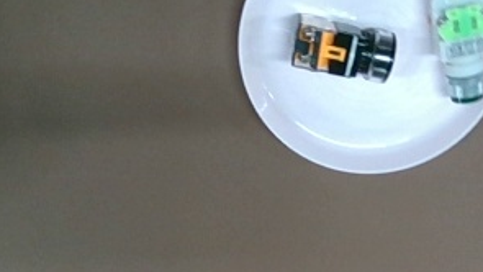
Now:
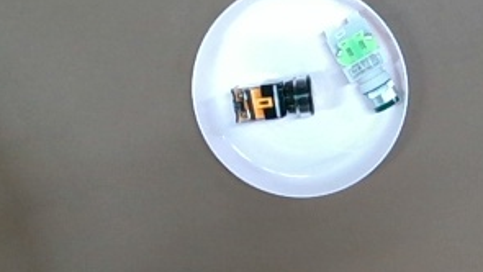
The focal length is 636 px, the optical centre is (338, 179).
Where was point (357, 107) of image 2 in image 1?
[429, 83]
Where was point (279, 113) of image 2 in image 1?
[348, 72]
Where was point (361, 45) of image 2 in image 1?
[472, 22]
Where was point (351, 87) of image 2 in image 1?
[432, 59]
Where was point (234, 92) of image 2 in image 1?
[301, 28]
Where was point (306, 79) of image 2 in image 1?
[392, 39]
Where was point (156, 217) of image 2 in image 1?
[143, 135]
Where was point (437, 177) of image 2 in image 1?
[482, 185]
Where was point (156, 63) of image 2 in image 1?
out of view
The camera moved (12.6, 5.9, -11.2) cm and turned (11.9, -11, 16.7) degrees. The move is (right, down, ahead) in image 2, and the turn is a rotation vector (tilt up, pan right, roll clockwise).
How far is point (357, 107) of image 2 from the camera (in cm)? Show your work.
Match in image 1: (429, 83)
Lens distortion: small
Without the rotation = (429, 83) rotated by (-11.9, 11, -16.7) degrees = (542, 172)
Shift in x = 542 - 357 = 185 px
Pixels from centre = 542 - 338 = 204 px
Depth = (focal length × move right - pixels from centre × move ahead) / shift = (636 × 12.6 - 204 × (-11.2)) / 185 = (8013.6 - (-2284.8)) / 185 = 10298.4 / 185 = 55.7 cm
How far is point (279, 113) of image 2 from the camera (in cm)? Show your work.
Match in image 1: (348, 72)
Lens distortion: small
Without the rotation = (348, 72) rotated by (-11.9, 11, -16.7) degrees = (457, 187)
Shift in x = 457 - 279 = 178 px
Pixels from centre = 457 - 338 = 119 px
Depth = (focal length × move right - pixels from centre × move ahead) / shift = (636 × 12.6 - 119 × (-11.2)) / 178 = (8013.6 - (-1332.8)) / 178 = 9346.4 / 178 = 52.5 cm
